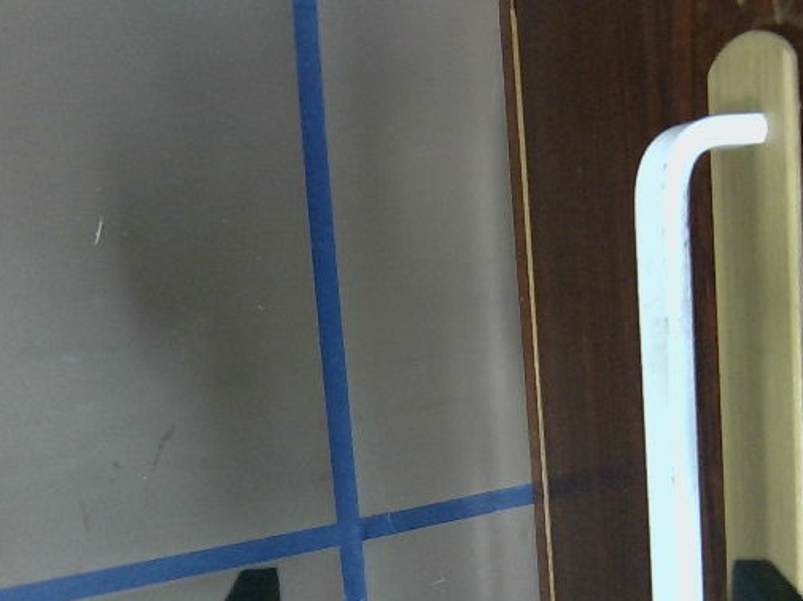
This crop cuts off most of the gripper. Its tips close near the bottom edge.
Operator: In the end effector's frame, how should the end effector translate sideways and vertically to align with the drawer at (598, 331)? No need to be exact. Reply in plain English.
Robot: In the gripper's own frame, pointing the fingers straight at the drawer at (598, 331) calls for a shift of 0.05 m to the right and 0.04 m up.
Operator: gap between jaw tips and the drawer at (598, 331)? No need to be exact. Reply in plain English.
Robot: The gap from the gripper tips to the drawer at (598, 331) is around 0.14 m.
